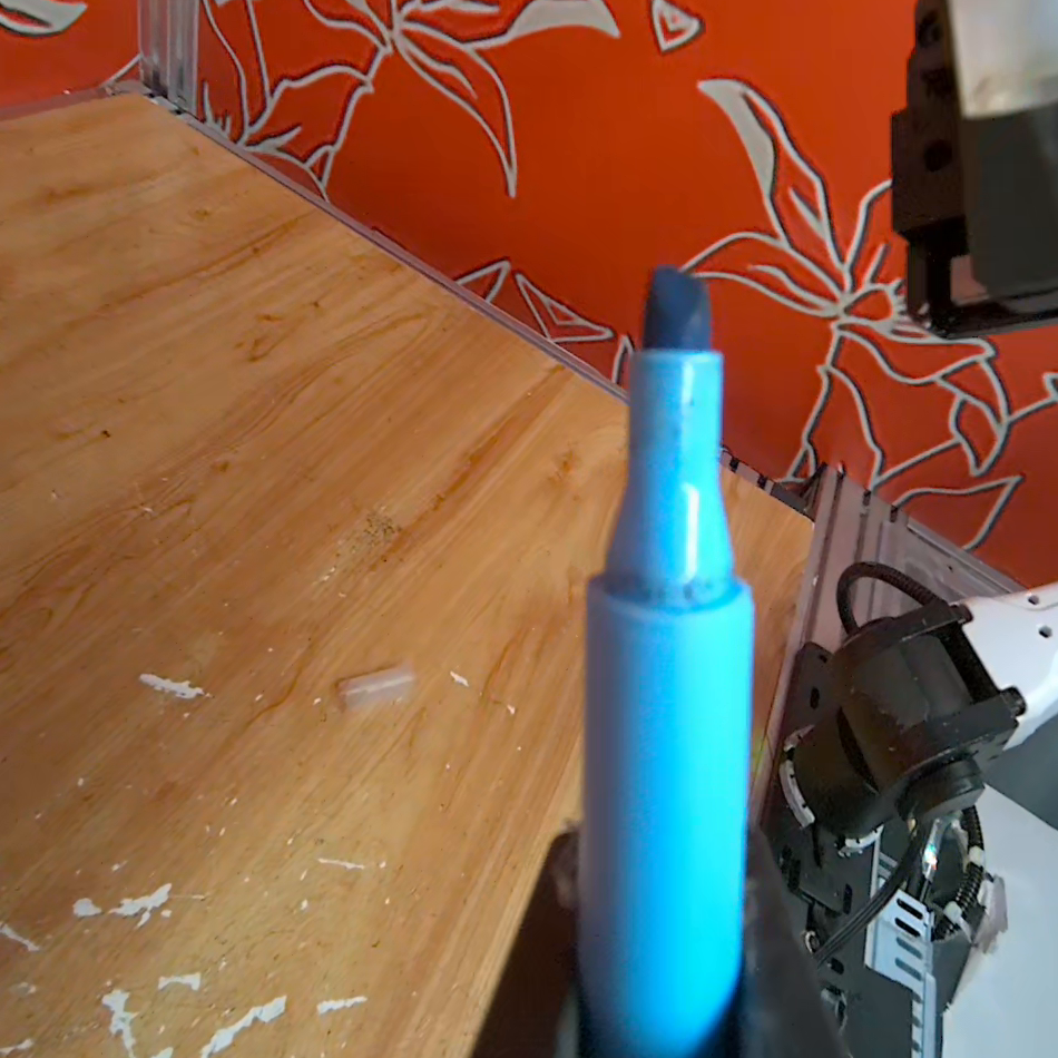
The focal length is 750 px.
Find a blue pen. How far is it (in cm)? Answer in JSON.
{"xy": [676, 536], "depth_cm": 6.4}
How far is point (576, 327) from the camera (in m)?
0.74
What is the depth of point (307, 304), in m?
0.58
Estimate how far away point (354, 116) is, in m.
0.70
